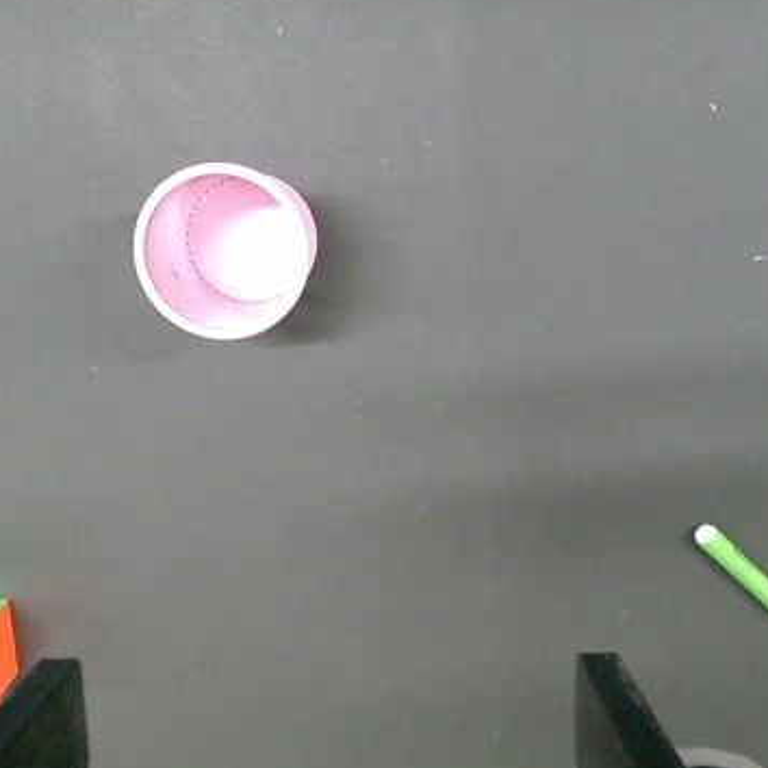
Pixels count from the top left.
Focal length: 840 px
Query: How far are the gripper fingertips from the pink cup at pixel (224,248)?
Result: 402 mm
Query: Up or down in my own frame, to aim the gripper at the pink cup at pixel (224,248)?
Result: up
